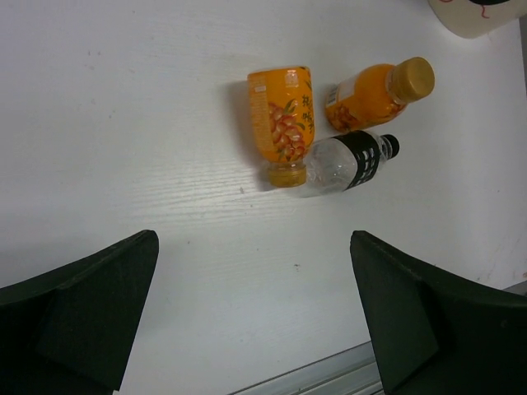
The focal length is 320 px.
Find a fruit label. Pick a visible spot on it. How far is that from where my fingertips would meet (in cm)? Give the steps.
Where the fingertips would meet: pixel (253, 237), depth ≈ 14.9 cm
Fruit label: pixel (282, 123), depth ≈ 30.5 cm
Forward = object depth − fingertip depth = 30.5 − 14.9 = 15.6 cm
Right of the fingertips ≈ 2.1 cm
Down from the fingertips ≈ -9.0 cm
Straight-line distance = √(forward² + right² + down²) = √(15.6² + 2.1² + (-9.0)²) = 18.1 cm
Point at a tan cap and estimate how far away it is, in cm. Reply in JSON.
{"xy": [413, 79], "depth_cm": 30.3}
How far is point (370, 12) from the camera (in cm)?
43.8
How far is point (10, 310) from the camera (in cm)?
6.5
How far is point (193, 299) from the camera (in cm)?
32.0
